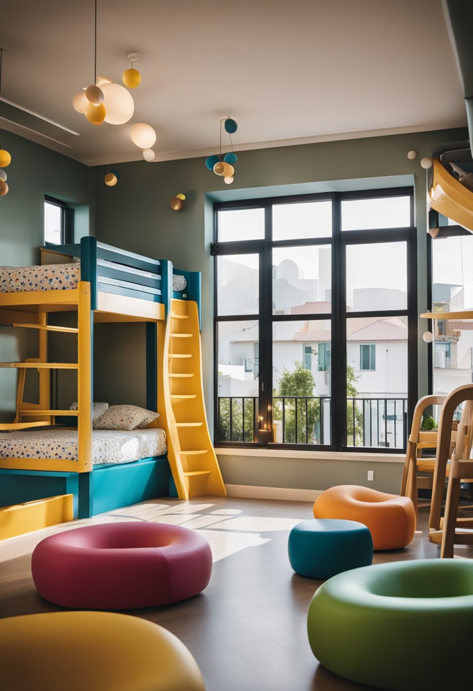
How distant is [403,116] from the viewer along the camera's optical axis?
587 cm

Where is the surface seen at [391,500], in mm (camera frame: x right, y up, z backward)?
(1096, -1100, -4559)

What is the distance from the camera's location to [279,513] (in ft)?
18.6

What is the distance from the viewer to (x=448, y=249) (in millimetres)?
6156

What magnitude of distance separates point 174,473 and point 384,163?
365 cm

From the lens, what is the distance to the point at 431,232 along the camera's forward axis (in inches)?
214

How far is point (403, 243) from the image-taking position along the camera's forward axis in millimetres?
6395

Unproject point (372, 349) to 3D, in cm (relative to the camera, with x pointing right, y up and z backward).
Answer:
(135, -4, -642)

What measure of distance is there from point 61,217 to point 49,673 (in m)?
5.90

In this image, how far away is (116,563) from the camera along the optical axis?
10.5ft

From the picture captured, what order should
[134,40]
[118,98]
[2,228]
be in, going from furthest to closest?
[2,228], [134,40], [118,98]

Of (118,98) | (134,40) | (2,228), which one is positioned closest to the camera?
(118,98)

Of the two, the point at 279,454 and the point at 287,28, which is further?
the point at 279,454

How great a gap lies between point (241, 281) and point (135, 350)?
1373 mm

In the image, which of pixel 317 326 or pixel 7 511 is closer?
pixel 7 511

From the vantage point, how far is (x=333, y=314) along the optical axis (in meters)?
6.57

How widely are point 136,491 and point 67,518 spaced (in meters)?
0.96

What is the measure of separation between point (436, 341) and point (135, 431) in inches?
118

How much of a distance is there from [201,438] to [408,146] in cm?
354

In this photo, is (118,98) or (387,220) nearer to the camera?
(118,98)

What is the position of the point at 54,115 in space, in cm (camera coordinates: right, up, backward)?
(-168, 212, -593)

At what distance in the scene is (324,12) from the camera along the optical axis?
4137mm

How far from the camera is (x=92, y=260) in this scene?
209 inches
